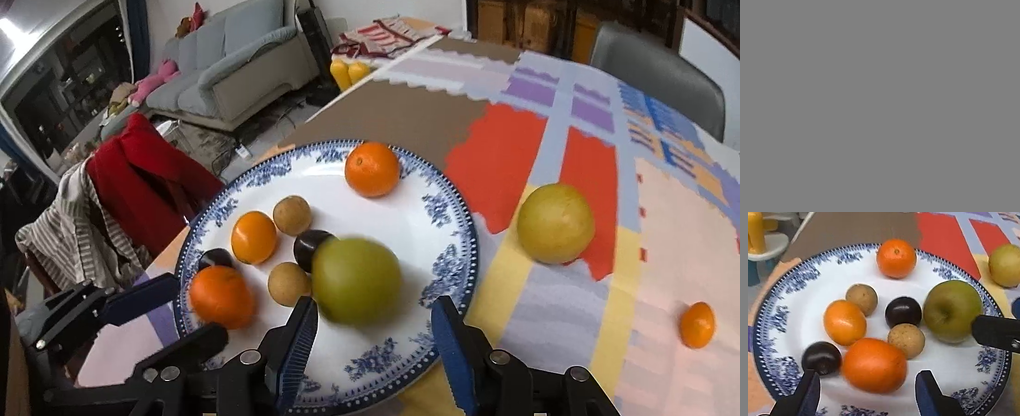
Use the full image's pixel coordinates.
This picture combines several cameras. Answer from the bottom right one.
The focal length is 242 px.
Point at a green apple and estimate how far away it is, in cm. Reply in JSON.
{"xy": [953, 310], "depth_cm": 16.2}
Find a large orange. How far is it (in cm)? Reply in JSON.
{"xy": [874, 370], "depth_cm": 13.9}
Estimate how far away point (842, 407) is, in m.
0.143
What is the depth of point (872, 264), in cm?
25.4
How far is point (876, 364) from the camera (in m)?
0.139
